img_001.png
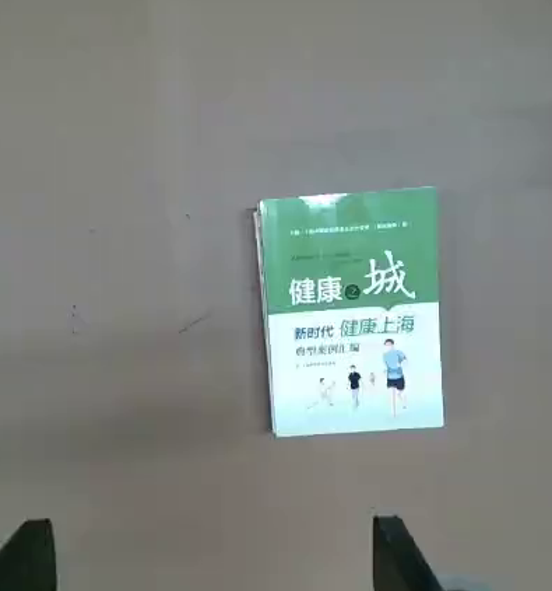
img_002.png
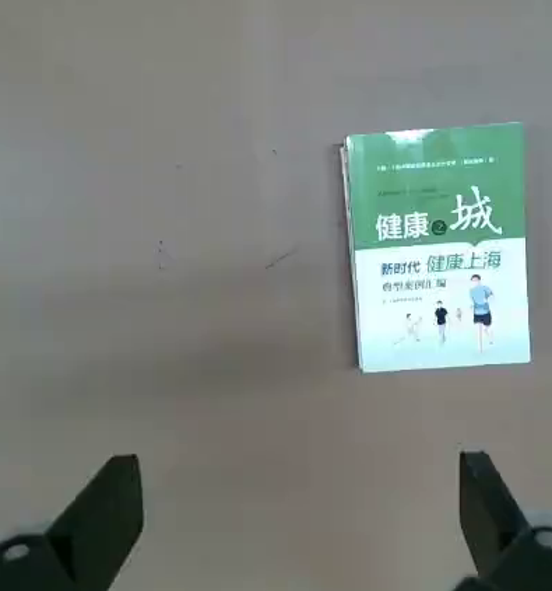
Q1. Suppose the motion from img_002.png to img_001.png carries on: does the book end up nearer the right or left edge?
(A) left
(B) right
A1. A

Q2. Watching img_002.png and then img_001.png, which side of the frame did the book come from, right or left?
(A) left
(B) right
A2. B

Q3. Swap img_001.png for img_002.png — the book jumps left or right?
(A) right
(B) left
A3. A

